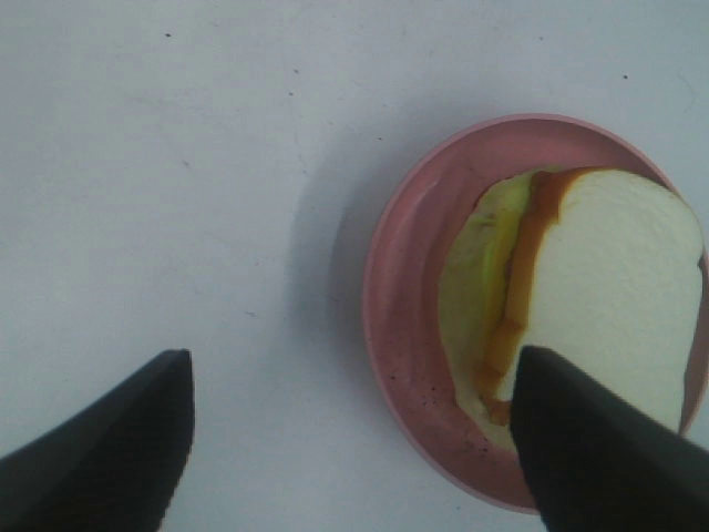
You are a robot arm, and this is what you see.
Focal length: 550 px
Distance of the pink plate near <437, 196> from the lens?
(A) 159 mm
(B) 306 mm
B
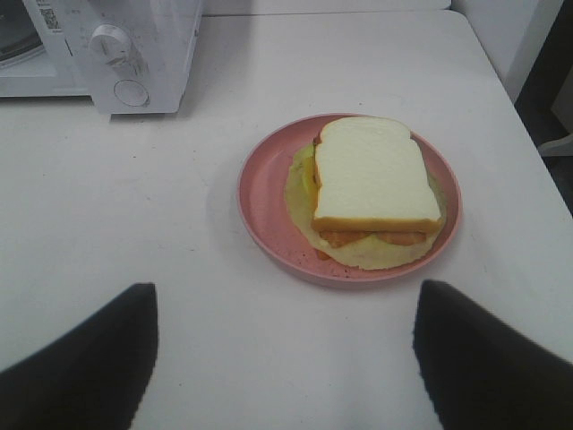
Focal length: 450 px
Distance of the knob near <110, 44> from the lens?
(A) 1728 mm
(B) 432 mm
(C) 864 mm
B
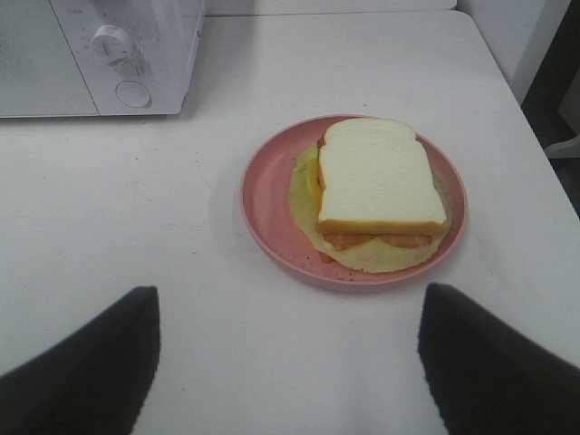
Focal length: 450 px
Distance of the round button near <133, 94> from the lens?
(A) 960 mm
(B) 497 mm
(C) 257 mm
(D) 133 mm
B
